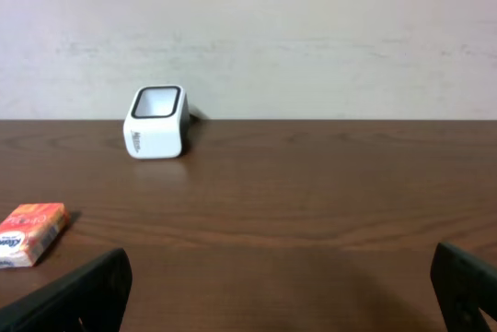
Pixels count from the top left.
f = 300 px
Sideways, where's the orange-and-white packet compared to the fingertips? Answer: The left-right offset of the orange-and-white packet with respect to the end effector is 26 centimeters to the left.
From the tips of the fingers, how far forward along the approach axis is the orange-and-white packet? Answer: In the gripper's forward direction, the gap from the tips to the orange-and-white packet measures 16 centimeters.
